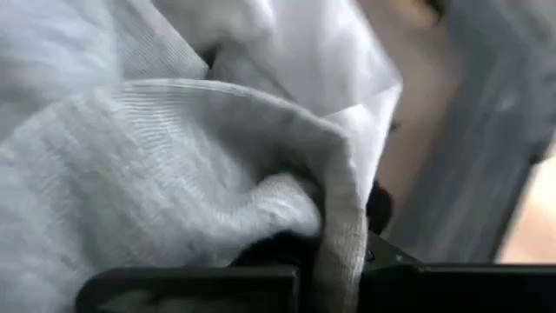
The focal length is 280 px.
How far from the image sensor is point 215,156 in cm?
9.4

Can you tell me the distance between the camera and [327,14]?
117 mm

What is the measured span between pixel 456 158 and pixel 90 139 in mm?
179

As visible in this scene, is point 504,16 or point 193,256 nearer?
point 193,256

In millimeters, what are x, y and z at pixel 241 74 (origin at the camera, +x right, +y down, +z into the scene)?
(-16, -32, 110)

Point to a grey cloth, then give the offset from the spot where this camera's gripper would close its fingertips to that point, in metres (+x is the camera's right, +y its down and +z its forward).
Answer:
(174, 174), offset (-0.044, -0.013, -0.024)

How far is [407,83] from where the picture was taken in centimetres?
15.8

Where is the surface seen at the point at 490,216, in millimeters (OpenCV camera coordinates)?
(126, 37, 170)

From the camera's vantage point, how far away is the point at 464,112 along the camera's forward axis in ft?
0.55

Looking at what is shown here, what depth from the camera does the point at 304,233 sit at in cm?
7.5

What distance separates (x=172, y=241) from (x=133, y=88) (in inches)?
1.87

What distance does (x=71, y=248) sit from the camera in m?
0.08

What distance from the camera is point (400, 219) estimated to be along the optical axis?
155 mm

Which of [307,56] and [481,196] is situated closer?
[307,56]

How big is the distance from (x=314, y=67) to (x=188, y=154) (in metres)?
0.06

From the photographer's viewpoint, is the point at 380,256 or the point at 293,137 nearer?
the point at 380,256

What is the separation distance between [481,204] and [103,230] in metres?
0.19

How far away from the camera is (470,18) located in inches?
6.60
